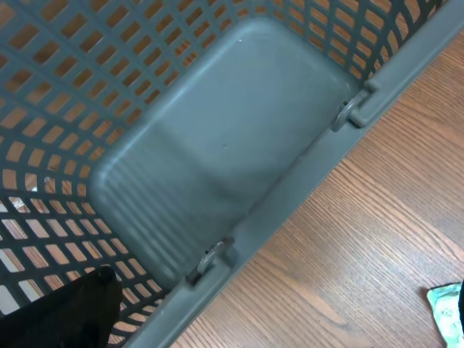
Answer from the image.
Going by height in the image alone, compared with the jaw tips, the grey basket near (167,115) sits higher.
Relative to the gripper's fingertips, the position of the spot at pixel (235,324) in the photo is lower.
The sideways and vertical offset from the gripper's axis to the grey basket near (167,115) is 15.5 cm to the left and 4.8 cm down.
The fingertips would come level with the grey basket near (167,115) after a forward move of 37.0 cm.
